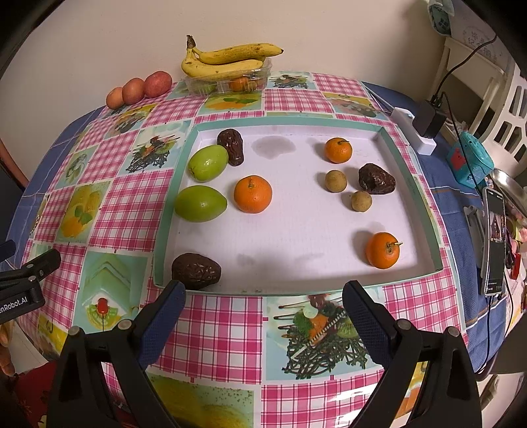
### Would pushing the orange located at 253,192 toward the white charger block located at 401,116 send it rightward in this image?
Yes

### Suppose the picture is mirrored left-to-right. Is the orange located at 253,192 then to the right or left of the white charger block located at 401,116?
Right

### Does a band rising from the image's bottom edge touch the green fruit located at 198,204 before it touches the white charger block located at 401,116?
Yes

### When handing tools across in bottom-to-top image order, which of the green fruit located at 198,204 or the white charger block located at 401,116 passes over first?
The green fruit

